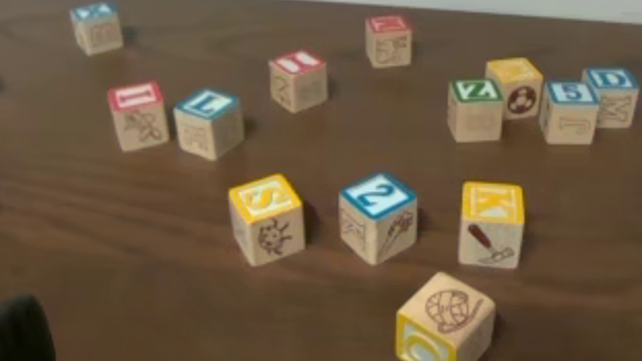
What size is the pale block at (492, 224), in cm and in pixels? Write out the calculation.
Real size ≈ 4.1 cm
Endpoints: (489, 267), (495, 184)
Size in pixels = √((495 - 489)² + (267 - 184)²) = 83 px
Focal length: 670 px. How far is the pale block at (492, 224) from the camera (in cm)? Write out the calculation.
Depth = focal length · real size / size in pixels = 670 · 4.1 / 83 = 33.1 cm
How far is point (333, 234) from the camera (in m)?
0.358
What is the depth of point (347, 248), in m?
0.349
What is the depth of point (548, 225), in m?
0.364
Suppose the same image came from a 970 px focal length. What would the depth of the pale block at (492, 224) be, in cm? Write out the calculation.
Depth = focal length · real size / size in pixels = 970 · 4.1 / 83 = 47.9 cm
